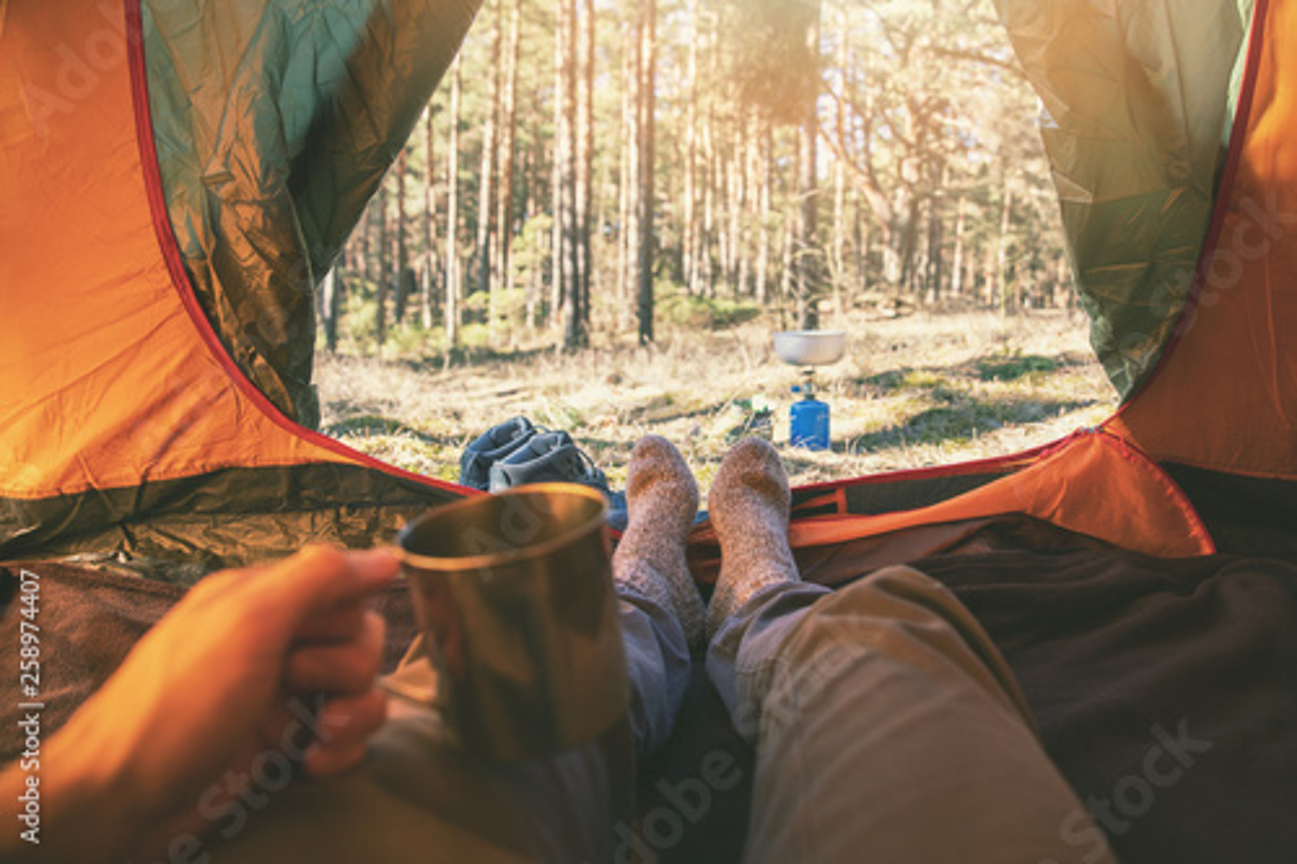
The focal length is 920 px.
**Question:** What's the range from the camera to the knitted sock at <660, 533>?
A) 87.6 centimetres
B) 58.4 centimetres
**Answer:** A

**Question:** Kindly provide the distance between the knitted sock at <660, 533> and the metal mug at <520, 618>.
A) 25.4 centimetres
B) 52.9 centimetres
**Answer:** B

**Question:** How far is point <143, 424> from me, looking through this camera?
A) 85.1 centimetres
B) 130.0 centimetres
C) 55.7 centimetres
**Answer:** A

**Question:** Pick the farther one: the metal mug at <520, 618> or point <312, 68>.
A) point <312, 68>
B) the metal mug at <520, 618>
**Answer:** A

**Question:** Please determine how far apart point <47, 58> and point <553, 740> are.
A) 76.1 centimetres
B) 47.2 centimetres
**Answer:** A

